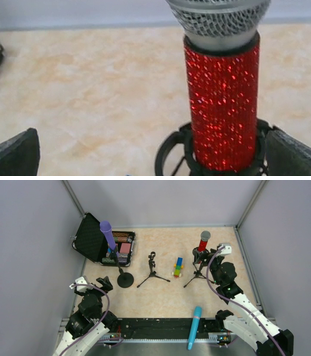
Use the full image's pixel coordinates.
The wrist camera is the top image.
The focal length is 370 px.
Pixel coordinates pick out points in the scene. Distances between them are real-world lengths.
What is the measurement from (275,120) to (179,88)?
0.143m

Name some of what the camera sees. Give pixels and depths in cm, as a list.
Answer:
- red mic (221, 93): 19.1 cm

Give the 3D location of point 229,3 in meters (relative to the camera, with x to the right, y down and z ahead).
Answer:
(0.031, -0.035, 0.155)

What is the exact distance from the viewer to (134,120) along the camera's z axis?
51.7 cm

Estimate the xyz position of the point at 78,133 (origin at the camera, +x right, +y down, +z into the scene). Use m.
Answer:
(-0.107, 0.064, 0.522)

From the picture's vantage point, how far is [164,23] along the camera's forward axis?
0.678 m

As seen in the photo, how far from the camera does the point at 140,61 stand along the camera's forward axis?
60.0 centimetres

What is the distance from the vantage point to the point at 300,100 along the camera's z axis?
48.2 centimetres

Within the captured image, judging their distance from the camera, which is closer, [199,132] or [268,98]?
[199,132]

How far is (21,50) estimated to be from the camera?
0.688 m

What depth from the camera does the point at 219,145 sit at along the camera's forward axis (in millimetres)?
214

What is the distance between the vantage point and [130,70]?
1.934 feet

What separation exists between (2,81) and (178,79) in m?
0.306

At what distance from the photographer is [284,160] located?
0.413ft

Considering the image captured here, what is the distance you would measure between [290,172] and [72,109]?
46.8 cm

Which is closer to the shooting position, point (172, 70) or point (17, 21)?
point (172, 70)

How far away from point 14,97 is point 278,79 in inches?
16.09
